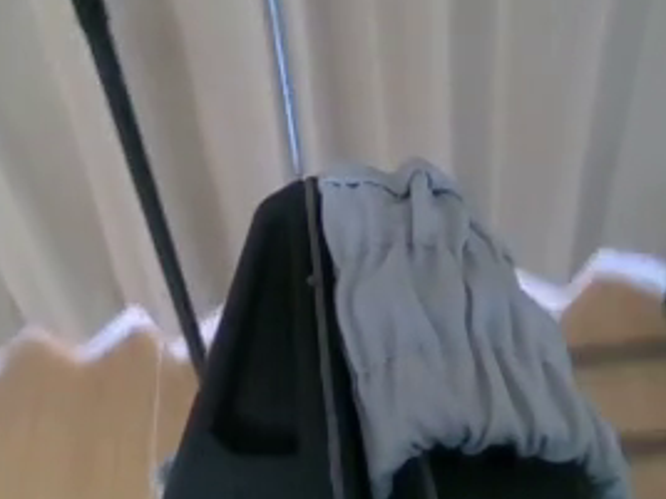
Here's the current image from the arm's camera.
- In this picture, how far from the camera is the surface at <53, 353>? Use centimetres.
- Roughly 140.9 centimetres.
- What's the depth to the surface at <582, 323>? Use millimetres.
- Around 1375 millimetres.
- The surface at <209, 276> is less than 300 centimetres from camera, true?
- yes
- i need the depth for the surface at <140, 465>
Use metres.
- About 1.267 metres.
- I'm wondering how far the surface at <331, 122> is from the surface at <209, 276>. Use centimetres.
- ~37.2 centimetres
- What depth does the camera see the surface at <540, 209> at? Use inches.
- About 50.0 inches from the camera.
